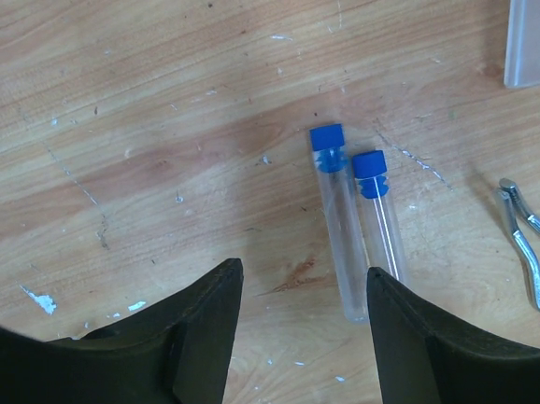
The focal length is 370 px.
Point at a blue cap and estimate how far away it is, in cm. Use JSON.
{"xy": [327, 137], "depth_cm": 13.6}
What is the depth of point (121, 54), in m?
0.137
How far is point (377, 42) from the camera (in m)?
0.136
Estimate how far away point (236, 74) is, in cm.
13.9
